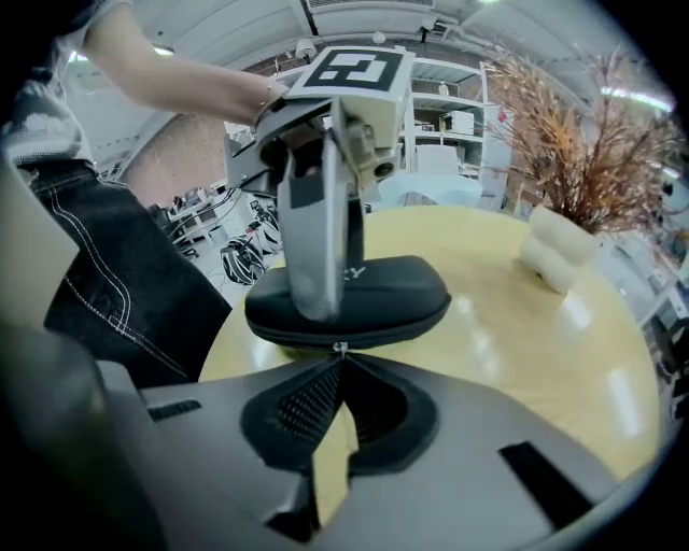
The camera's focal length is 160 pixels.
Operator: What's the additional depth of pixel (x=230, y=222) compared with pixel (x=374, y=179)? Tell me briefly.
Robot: 1.944 metres more distance.
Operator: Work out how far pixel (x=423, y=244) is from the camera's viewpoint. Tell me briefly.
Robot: I'd say 0.219 metres.
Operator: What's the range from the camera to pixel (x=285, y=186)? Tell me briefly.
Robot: It's 0.092 metres away.
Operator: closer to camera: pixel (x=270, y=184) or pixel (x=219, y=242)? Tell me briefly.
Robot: Pixel (x=270, y=184) is nearer.
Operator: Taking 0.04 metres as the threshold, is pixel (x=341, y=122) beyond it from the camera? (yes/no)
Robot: yes
